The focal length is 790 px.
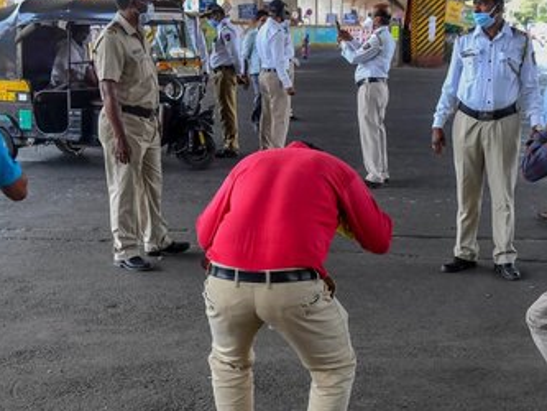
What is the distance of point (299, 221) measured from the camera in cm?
284

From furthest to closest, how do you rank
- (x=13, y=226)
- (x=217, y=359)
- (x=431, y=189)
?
1. (x=431, y=189)
2. (x=13, y=226)
3. (x=217, y=359)

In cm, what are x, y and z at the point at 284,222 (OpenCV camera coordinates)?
(4, 6, 283)

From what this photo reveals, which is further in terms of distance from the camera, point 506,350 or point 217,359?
point 506,350

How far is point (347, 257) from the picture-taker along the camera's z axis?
6.37 metres

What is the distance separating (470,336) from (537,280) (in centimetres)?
129

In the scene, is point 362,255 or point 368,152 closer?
point 362,255

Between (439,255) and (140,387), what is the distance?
3.14 m

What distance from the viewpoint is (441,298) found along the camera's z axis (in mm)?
5416

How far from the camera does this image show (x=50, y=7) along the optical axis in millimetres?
9881

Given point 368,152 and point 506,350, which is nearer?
point 506,350

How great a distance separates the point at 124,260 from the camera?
6130 mm

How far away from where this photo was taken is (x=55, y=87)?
9873mm

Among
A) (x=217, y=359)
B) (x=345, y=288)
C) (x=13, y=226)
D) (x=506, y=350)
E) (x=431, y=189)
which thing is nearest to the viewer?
(x=217, y=359)

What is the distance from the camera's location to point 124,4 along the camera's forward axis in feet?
19.4

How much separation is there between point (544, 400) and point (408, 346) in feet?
3.00

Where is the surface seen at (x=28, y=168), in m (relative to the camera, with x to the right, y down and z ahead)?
(-3.15, -0.48, 10.32)

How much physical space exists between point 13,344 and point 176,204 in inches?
144

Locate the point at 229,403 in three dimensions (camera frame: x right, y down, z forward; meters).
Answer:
(-0.17, 0.77, 3.11)

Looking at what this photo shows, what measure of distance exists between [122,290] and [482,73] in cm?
301

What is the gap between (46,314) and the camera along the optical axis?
518 cm

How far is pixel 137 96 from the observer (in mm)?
6045

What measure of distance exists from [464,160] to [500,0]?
1160 millimetres
